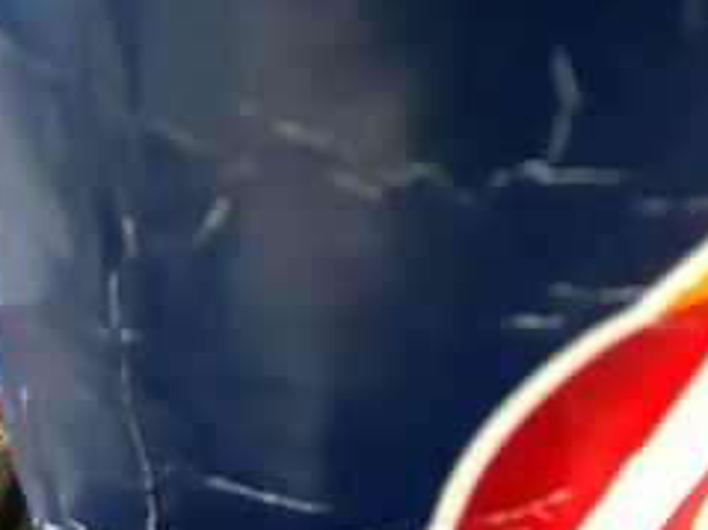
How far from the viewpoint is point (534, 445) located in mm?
51

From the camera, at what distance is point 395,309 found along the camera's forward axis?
0.045 metres

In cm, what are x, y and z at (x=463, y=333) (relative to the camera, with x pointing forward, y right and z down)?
(4.6, 0.5, 0.3)

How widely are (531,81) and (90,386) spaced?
0.093 ft

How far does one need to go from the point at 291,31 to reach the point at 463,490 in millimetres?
27

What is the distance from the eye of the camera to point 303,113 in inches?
1.59

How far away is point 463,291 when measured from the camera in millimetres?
45

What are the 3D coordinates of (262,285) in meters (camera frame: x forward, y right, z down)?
(0.045, -0.004, 0.001)

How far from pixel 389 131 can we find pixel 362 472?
2.0 centimetres

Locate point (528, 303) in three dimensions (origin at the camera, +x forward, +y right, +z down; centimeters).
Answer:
(4.5, 0.8, 0.2)

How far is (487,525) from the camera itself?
0.054 meters

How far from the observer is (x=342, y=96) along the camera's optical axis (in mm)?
40

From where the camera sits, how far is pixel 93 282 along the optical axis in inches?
1.87

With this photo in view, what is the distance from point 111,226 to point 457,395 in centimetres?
1.9

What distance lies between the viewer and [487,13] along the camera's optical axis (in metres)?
0.038

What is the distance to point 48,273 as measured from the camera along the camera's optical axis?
0.160ft

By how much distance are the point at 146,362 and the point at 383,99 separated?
1.9 cm
